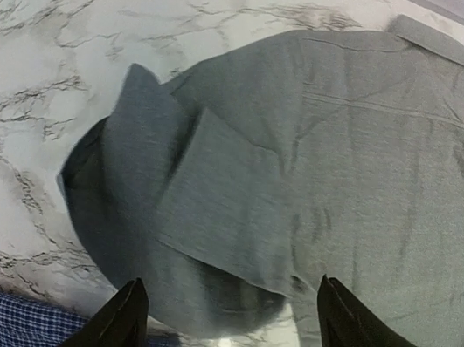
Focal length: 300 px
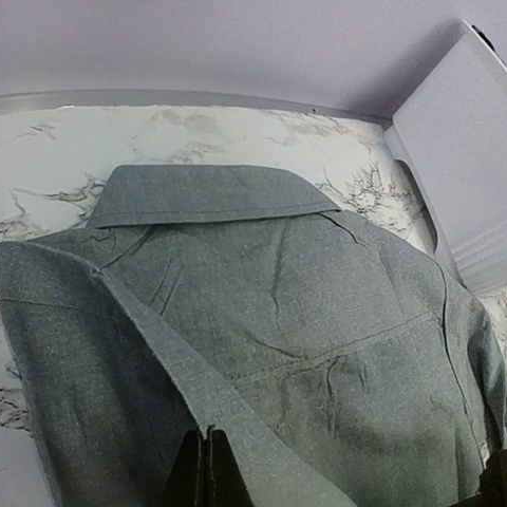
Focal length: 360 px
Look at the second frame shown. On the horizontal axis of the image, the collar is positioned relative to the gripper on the left.
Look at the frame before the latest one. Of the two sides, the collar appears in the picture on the right.
